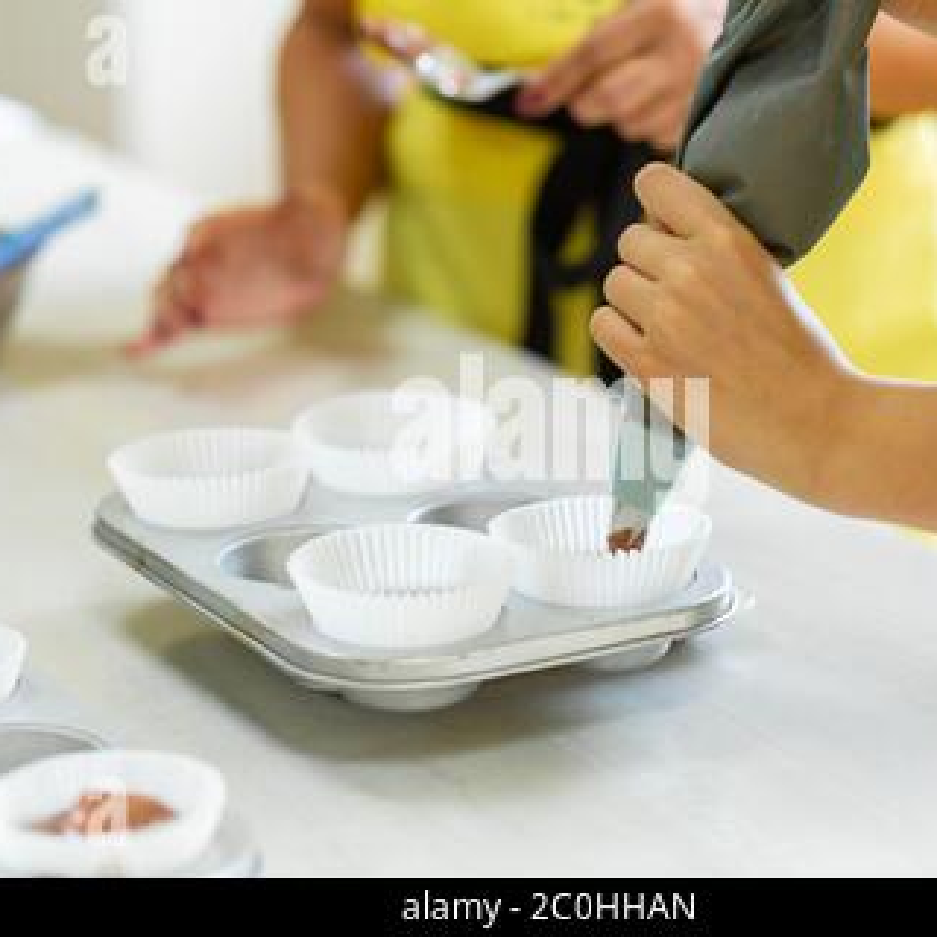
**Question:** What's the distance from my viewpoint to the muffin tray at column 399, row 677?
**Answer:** 121.7 centimeters

